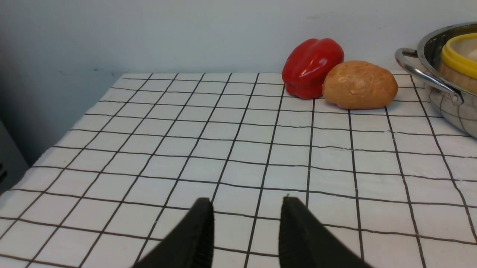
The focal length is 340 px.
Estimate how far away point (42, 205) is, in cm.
33.9
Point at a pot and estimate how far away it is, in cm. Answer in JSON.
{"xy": [452, 99], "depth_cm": 36.7}
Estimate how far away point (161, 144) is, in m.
0.416
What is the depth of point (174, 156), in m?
0.397
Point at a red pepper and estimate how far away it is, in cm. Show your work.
Location: (318, 54)
Edges: (293, 95), (328, 38)
Size in pixels = √((328 - 293)² + (95 - 38)²) = 67 px
True size ≈ 9.2 cm
Depth = focal length × true size / size in pixels = 340 × 9.2 / 67 = 46.7 cm
